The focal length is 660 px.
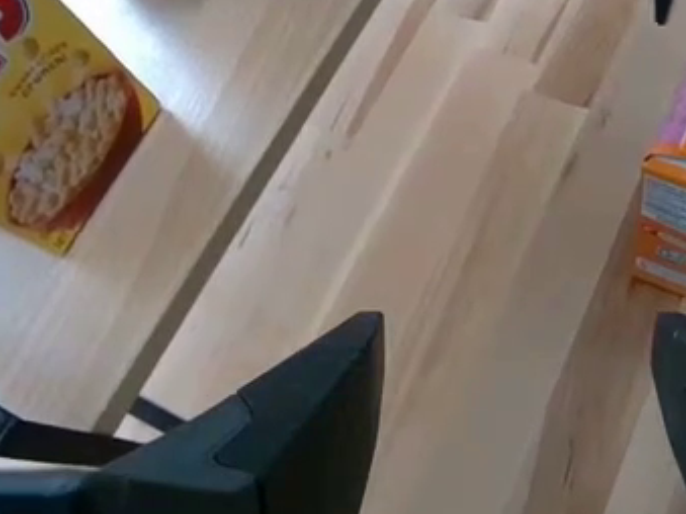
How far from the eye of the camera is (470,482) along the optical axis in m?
0.32

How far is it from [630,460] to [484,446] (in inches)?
2.82

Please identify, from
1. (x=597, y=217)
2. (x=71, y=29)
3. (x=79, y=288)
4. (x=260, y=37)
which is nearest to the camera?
(x=71, y=29)

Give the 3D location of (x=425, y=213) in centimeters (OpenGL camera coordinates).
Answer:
(5.0, 2.6, -39.0)

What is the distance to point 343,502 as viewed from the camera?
85mm

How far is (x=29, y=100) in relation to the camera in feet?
0.77

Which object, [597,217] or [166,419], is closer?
[597,217]

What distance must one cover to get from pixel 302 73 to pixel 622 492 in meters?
0.24

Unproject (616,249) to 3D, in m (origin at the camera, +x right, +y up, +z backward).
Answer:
(0.150, 0.003, -0.341)

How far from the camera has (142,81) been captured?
292mm

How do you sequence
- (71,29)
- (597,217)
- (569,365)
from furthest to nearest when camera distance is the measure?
(597,217) → (569,365) → (71,29)

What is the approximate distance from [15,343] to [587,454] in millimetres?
248

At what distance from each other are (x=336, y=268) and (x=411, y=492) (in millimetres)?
134

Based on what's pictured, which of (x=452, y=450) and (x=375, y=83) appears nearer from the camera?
(x=452, y=450)

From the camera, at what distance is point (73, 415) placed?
9.39 inches

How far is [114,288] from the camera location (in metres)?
0.25

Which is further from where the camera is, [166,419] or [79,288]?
[166,419]

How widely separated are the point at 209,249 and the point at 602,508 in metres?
0.21

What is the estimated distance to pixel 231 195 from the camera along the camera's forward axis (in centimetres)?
25.4

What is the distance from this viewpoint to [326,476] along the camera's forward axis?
0.08 meters

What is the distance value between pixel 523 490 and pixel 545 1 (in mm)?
310

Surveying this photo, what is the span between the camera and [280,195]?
16.93 inches

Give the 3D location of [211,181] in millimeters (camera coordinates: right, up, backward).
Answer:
(-48, 29, -259)
